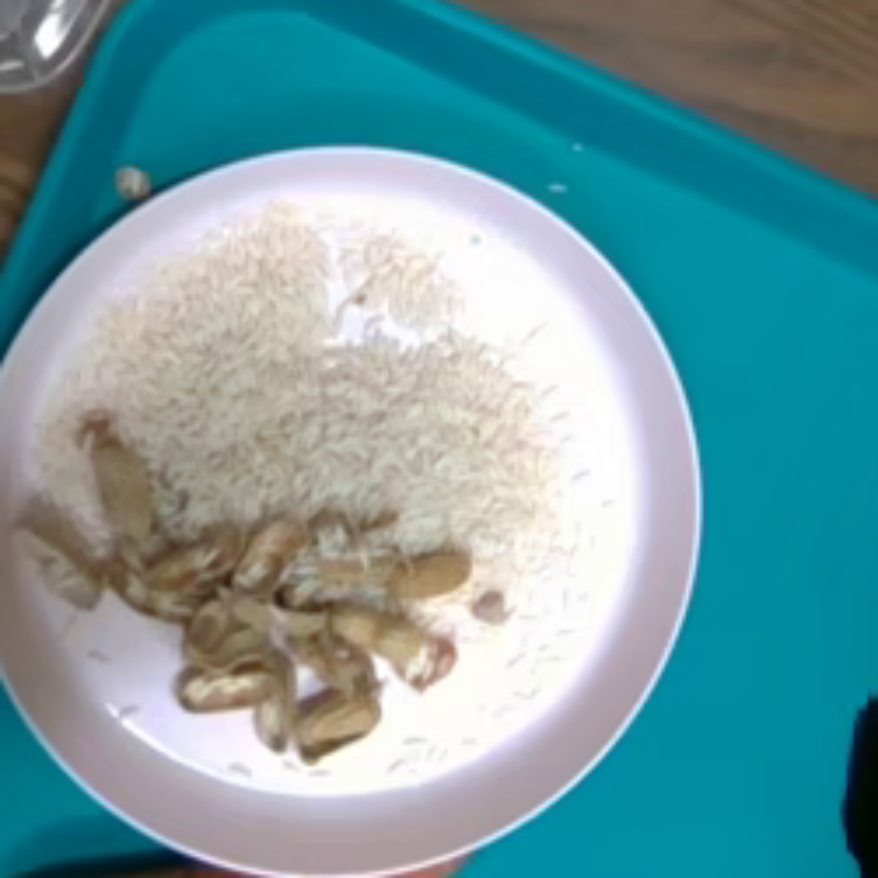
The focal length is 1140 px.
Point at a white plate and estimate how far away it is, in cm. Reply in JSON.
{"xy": [383, 816], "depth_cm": 30.0}
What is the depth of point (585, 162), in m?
0.310
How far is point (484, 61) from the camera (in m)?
0.299
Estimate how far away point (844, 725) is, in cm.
32.6
